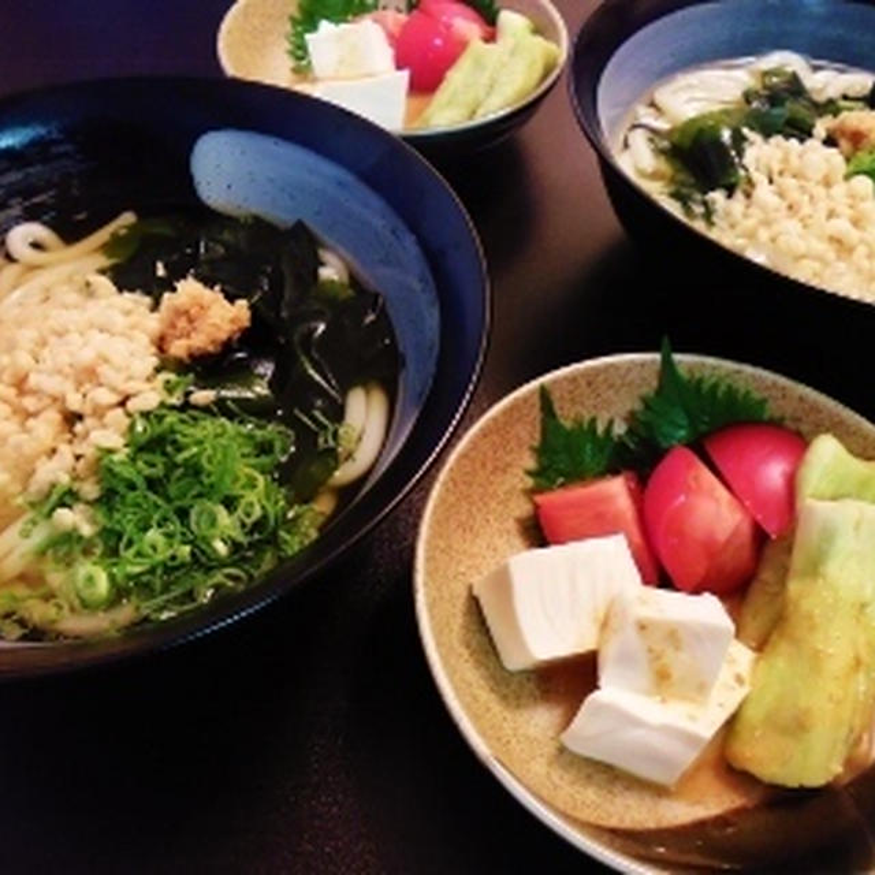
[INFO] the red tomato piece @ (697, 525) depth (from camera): 45.0cm
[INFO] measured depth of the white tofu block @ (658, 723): 40.9cm
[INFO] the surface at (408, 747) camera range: 43.2cm
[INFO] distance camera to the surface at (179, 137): 52.2cm
